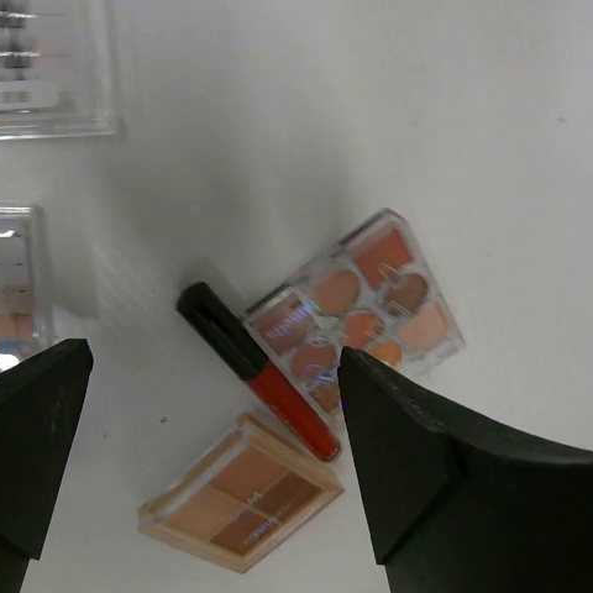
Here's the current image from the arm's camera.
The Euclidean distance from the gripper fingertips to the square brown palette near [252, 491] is 9.6cm.
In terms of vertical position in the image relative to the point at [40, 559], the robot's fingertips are further up.
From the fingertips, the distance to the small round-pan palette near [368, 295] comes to 6.9cm.
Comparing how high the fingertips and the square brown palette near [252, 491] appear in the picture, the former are higher.
